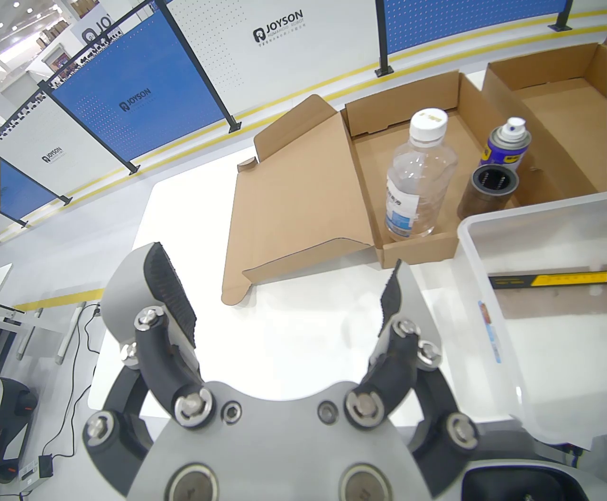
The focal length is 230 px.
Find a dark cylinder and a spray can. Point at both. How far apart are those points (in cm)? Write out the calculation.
Dark cylinder: pixel (488, 192), depth ≈ 25.7 cm
Spray can: pixel (507, 146), depth ≈ 25.1 cm
Difference in the image plane ≈ 5.9 cm
Depth difference = 25.7 − 25.1 = 0.6 cm
Straight-line distance = √(difference in the image plane² + depth difference²) = √(5.9² + 0.6²) = 5.9 cm
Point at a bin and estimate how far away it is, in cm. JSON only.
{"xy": [488, 303], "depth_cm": 19.5}
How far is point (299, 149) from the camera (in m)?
0.457
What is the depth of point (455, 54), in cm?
174.4
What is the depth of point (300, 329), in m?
0.338
